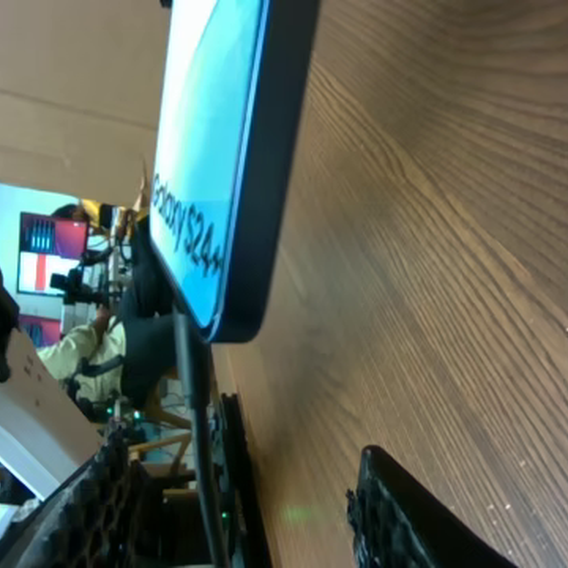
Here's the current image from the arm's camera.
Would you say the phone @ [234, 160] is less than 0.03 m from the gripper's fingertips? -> no
